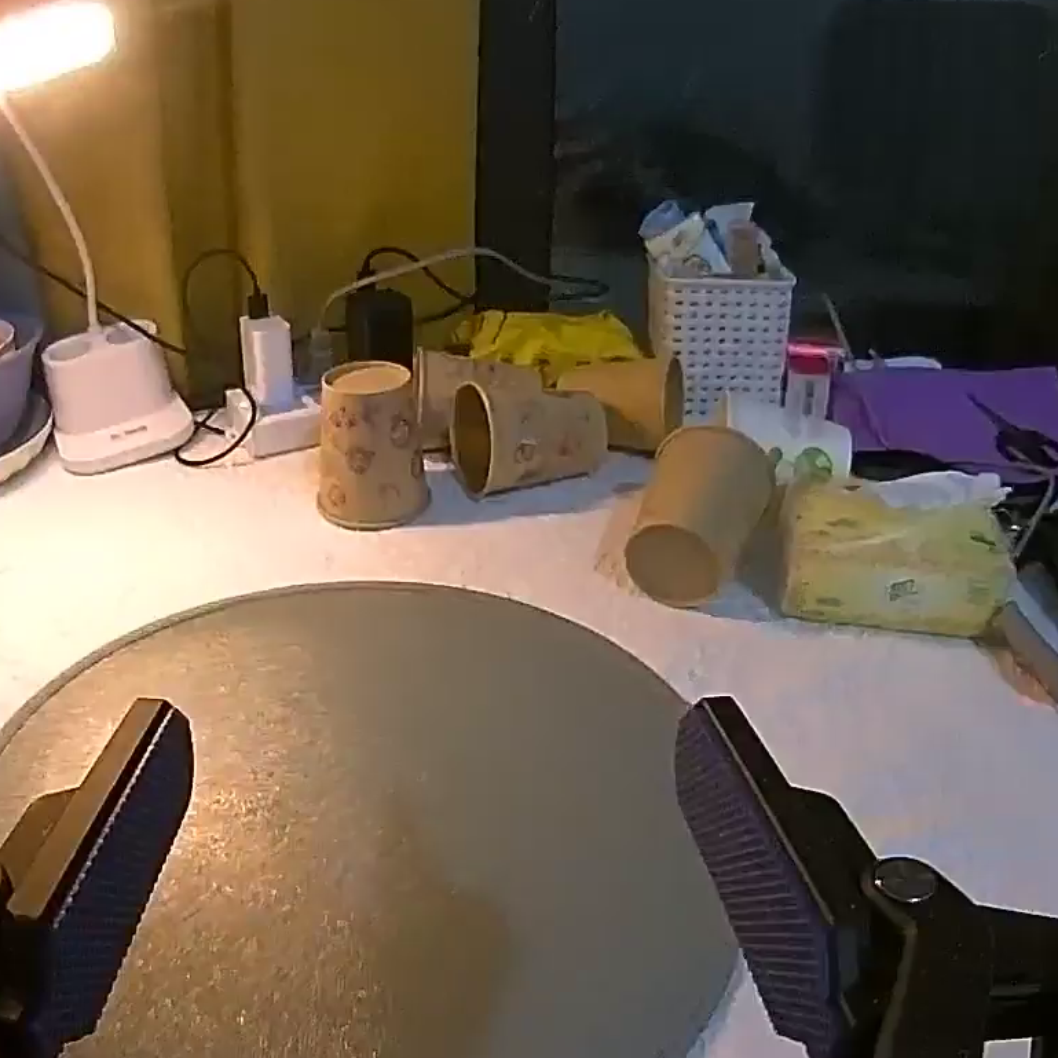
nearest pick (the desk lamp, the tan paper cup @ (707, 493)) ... tan paper cup
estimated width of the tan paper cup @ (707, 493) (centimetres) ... 6
